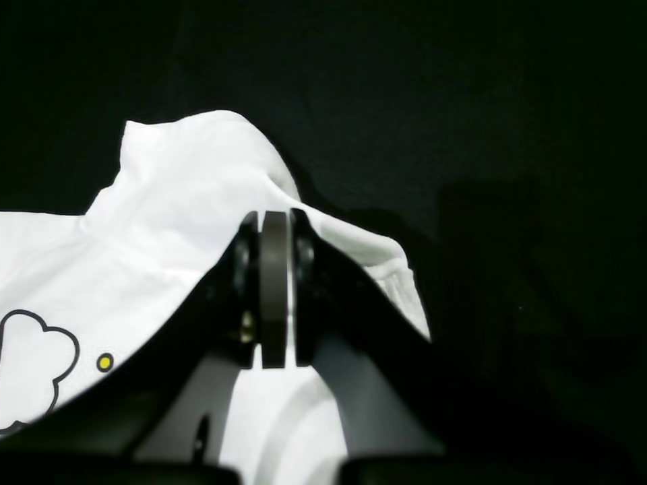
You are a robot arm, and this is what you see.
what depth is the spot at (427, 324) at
It's roughly 19.2 centimetres from the lens.
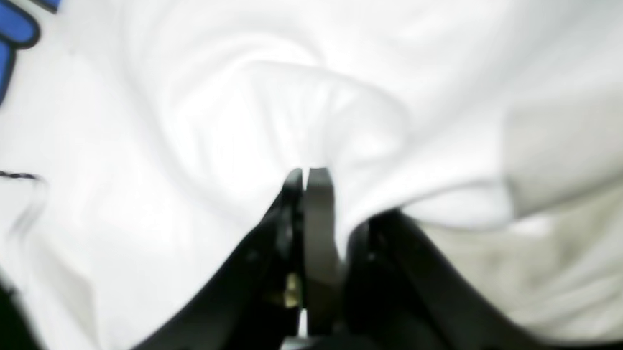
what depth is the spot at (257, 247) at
It's roughly 8.3 centimetres from the lens.
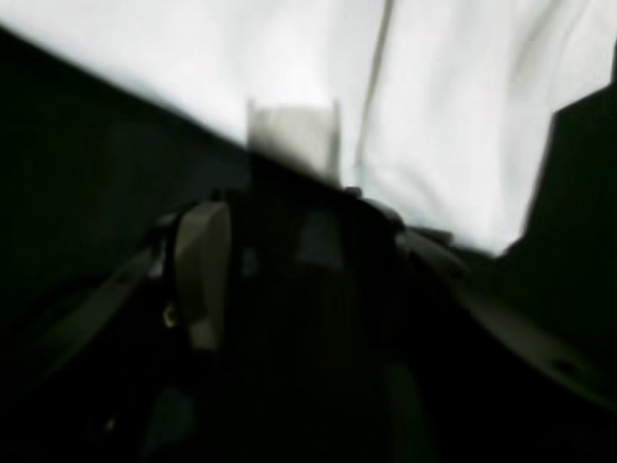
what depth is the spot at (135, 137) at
It's roughly 12.9 centimetres from the lens.
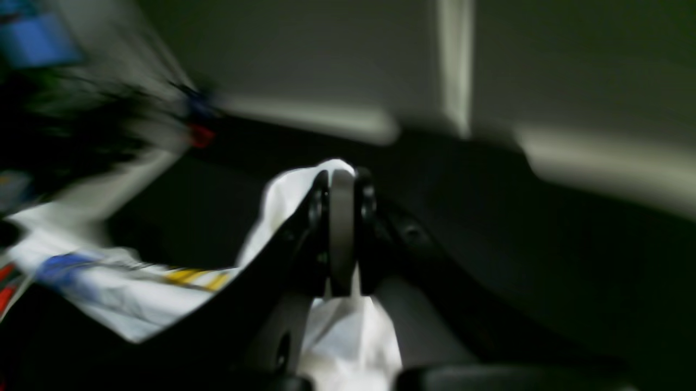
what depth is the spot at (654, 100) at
It's roughly 37.7 centimetres from the lens.
